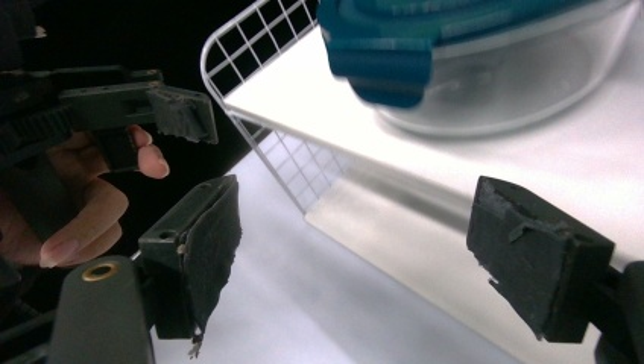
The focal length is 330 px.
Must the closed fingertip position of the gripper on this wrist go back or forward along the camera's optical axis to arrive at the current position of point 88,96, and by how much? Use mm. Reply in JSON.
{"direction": "forward", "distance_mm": 51}

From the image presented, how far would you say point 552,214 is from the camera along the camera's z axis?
70mm

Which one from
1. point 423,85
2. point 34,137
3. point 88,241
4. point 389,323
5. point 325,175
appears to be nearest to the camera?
point 423,85

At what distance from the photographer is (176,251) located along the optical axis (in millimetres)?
64

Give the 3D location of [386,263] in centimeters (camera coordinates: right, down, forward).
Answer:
(6.8, 8.5, 34.3)

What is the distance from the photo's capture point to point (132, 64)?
500 millimetres

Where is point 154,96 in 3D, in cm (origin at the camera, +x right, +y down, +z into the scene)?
(-8.4, -4.3, 16.4)

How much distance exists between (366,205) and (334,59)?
277 mm

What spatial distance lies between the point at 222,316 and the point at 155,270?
369 mm

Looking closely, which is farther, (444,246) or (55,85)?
(444,246)

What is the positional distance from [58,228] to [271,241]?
27.3 cm

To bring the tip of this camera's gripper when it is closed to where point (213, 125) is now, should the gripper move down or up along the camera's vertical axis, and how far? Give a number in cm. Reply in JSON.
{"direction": "up", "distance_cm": 3.4}

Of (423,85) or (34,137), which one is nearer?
(423,85)

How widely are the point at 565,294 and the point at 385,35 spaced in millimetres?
99

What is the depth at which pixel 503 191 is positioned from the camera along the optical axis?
8.0 cm

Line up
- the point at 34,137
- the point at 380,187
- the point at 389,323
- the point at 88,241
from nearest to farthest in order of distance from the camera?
the point at 34,137
the point at 88,241
the point at 389,323
the point at 380,187

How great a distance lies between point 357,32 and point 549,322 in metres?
0.116

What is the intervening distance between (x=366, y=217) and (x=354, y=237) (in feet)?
0.094

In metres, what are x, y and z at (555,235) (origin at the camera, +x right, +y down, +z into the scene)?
(0.045, 0.010, 0.063)

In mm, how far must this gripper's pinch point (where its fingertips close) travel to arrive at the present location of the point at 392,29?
67

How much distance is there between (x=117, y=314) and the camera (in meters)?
0.052

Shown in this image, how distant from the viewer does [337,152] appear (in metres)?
0.204

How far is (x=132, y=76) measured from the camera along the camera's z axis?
187 millimetres

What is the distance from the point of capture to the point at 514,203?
74mm

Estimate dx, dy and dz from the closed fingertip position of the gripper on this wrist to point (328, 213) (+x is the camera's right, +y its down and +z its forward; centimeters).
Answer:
(0.1, 3.3, 30.6)

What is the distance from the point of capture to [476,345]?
0.905 feet

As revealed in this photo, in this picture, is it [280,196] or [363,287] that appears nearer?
[363,287]
